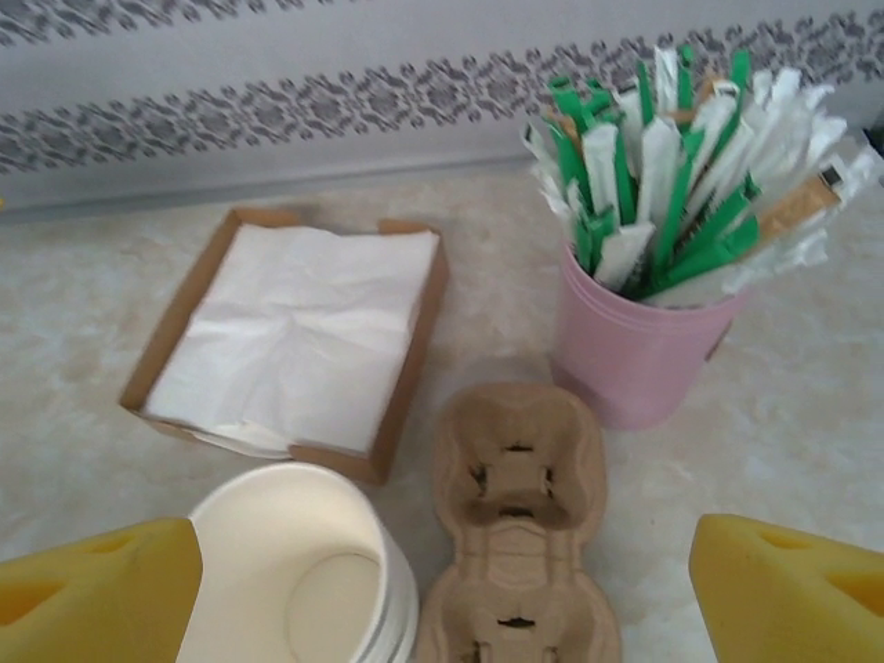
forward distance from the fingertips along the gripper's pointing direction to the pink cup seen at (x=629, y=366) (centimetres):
22
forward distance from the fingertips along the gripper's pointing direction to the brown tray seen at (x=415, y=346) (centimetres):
31
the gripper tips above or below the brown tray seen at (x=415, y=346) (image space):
below
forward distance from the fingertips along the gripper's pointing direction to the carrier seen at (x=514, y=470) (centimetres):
22
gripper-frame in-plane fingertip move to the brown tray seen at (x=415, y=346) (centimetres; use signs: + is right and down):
-2, 12
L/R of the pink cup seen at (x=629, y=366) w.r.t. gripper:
right
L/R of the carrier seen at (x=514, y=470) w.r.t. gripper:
right
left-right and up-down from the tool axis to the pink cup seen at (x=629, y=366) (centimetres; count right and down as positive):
11, 9
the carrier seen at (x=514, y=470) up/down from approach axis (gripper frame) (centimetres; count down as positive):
17
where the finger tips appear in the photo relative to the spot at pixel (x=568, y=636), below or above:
above
